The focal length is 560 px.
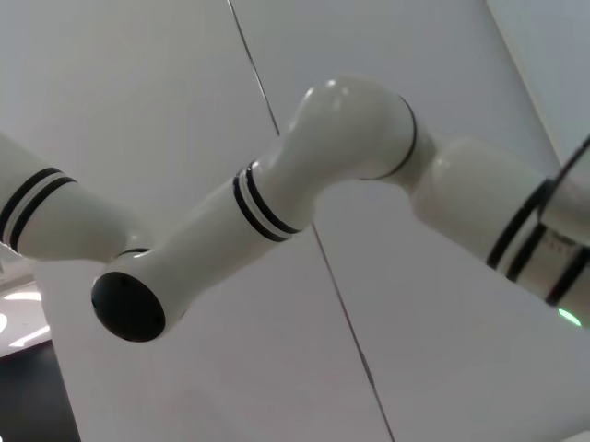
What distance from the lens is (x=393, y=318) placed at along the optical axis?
84.8 cm

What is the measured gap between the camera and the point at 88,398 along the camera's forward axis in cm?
82.4

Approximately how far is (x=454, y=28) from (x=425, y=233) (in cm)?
32.5

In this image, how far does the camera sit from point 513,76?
2.854 feet

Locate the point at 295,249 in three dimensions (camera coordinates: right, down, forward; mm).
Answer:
(-9, 41, 860)

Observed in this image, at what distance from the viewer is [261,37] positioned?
0.889 m

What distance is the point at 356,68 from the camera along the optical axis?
0.880m

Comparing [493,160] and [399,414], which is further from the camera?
[399,414]

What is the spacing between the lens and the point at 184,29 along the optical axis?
89.4cm

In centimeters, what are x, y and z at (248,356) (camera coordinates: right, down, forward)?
(-7.9, 20.2, 83.7)

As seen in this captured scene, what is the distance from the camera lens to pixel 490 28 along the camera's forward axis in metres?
0.878

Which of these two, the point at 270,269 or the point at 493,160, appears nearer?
the point at 493,160

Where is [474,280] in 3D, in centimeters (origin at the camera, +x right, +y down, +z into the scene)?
(26.3, 8.8, 85.3)

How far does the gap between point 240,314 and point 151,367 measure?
15.1 centimetres

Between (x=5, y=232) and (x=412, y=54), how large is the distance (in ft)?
2.128

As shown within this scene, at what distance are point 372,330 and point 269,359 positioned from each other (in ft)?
0.531

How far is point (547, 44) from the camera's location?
79.9cm

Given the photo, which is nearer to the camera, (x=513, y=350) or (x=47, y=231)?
(x=47, y=231)

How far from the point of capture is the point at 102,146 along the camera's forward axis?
0.876 meters

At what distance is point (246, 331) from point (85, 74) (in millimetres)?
480

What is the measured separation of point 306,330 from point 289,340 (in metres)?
0.029
